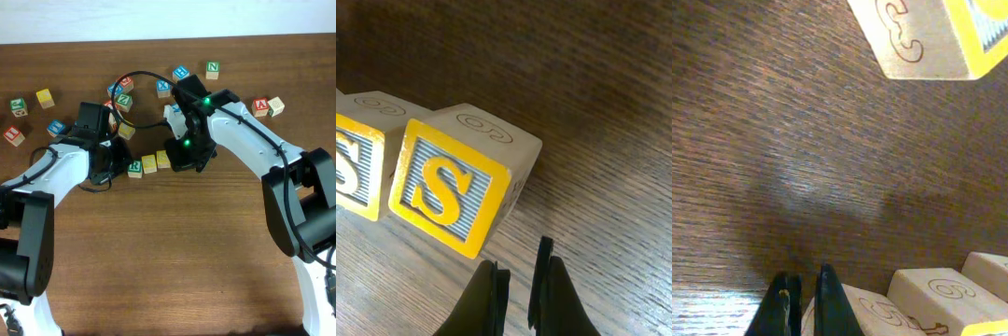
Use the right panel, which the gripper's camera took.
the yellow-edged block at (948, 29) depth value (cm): 7.1
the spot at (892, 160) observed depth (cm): 11.0
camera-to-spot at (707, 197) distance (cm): 8.2
